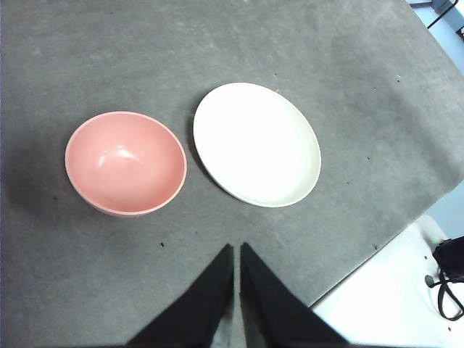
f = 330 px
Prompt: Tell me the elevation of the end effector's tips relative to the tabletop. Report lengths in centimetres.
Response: ~26.4 centimeters

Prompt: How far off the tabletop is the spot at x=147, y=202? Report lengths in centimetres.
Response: ~1.9 centimeters

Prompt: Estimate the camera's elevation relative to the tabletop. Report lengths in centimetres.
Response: ~37.7 centimeters

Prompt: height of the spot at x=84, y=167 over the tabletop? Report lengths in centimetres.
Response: ~2.2 centimeters

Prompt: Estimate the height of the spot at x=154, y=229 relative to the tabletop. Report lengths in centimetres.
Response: ~0.0 centimeters

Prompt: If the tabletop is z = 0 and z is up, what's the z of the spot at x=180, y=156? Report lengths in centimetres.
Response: ~3.9 centimeters

